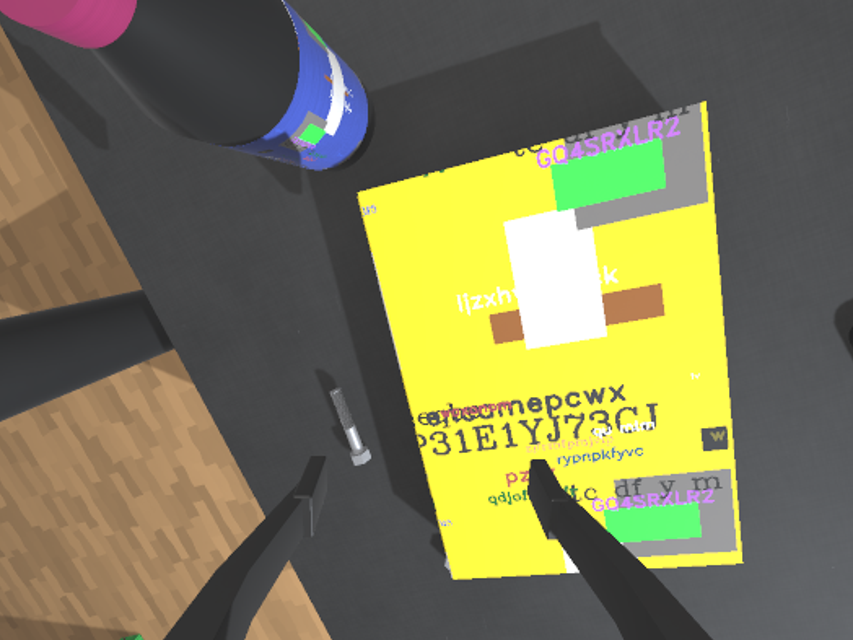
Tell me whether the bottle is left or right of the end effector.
left
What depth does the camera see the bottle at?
117 mm
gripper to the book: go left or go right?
right
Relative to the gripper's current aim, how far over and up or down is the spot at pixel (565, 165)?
68 mm to the right; 131 mm up
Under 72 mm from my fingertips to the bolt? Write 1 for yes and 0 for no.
0
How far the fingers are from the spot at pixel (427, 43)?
224 mm
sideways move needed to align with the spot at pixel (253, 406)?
121 mm to the left
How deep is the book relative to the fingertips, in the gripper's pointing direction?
57 mm
